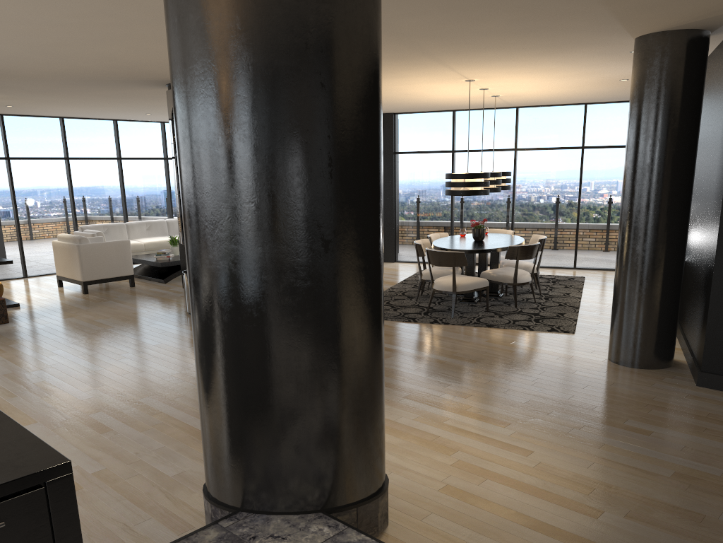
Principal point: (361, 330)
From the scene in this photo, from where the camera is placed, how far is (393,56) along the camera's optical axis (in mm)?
5740

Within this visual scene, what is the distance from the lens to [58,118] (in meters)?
11.0

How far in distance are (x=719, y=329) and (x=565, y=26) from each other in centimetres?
259

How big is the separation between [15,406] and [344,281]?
3506 mm

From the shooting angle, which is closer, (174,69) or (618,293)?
(174,69)

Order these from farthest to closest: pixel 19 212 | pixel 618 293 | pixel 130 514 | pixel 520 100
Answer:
pixel 19 212
pixel 520 100
pixel 618 293
pixel 130 514

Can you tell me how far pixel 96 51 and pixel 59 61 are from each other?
0.71 metres

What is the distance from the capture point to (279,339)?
264 centimetres

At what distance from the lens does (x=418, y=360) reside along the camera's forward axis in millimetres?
5824

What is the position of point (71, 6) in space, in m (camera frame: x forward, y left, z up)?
(3.82, 1.78, 1.99)

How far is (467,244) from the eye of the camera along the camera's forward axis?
26.9ft

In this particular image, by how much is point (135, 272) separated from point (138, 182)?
245 cm

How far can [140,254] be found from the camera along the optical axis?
1151 cm

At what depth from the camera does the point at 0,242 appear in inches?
419

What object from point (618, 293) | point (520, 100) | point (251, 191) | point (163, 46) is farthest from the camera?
point (520, 100)

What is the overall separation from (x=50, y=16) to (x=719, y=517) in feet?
16.3

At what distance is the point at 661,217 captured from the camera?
5.14 metres

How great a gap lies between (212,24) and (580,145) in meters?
9.29

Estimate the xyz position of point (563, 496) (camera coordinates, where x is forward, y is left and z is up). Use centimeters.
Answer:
(338, -110, -90)

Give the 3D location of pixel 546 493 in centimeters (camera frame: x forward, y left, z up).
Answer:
(342, -102, -89)

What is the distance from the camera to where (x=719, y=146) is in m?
4.99

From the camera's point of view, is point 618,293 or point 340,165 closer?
point 340,165

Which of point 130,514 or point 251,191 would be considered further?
point 130,514
